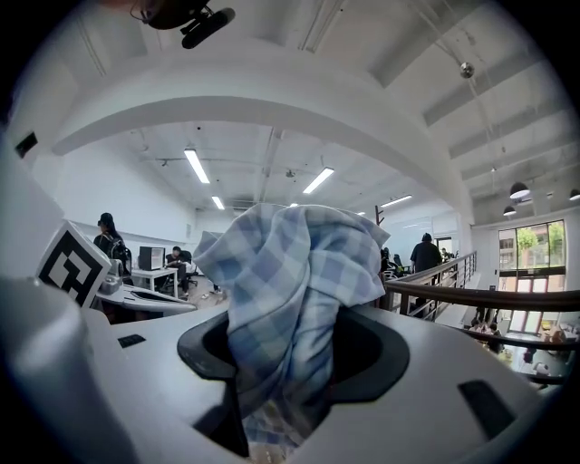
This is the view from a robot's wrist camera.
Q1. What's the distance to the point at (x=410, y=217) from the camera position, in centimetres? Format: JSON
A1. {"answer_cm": 419.0}

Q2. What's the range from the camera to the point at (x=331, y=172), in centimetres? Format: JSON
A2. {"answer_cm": 251.9}

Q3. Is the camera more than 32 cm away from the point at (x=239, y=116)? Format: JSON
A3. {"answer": true}

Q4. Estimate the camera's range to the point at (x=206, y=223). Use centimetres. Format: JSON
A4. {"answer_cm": 540.1}

